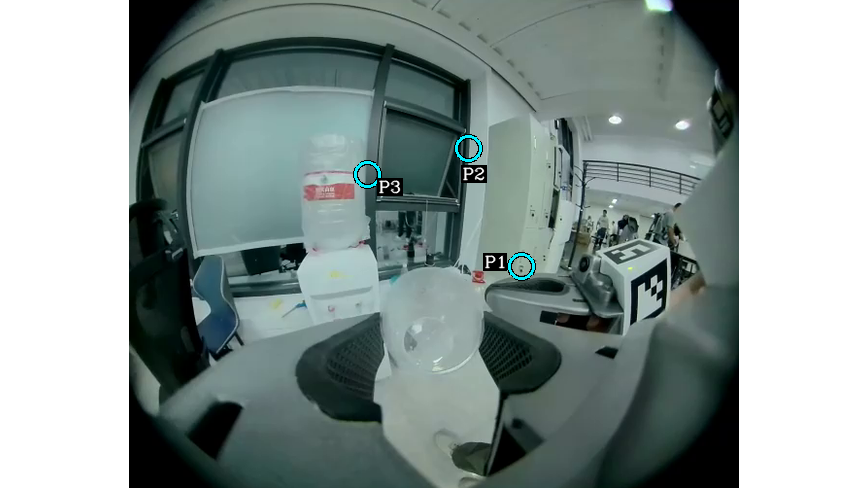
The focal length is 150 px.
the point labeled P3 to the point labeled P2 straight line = 1048 mm.
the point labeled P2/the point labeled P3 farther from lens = The point labeled P2.
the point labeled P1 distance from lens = 1100 mm.
